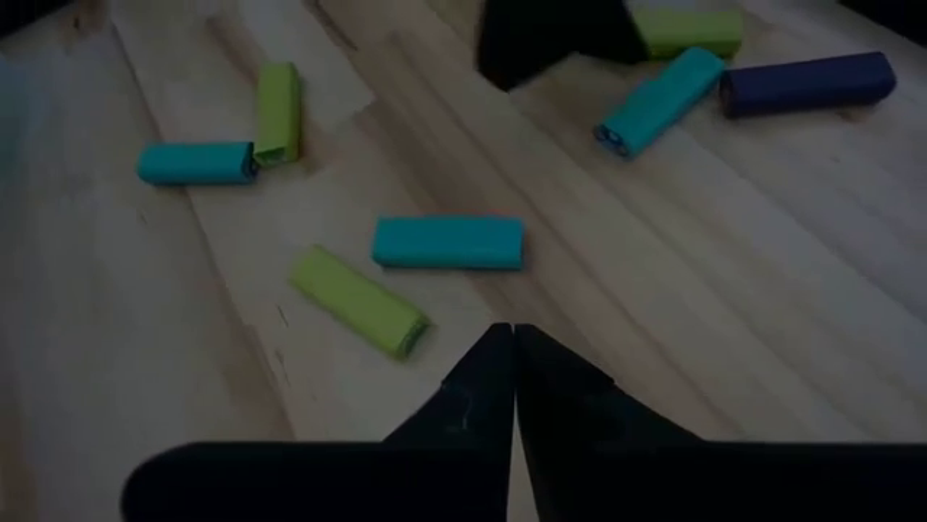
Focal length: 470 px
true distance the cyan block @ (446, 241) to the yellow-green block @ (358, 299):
2.0 inches
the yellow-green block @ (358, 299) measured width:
1.0 inches
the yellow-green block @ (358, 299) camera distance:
9.0 inches
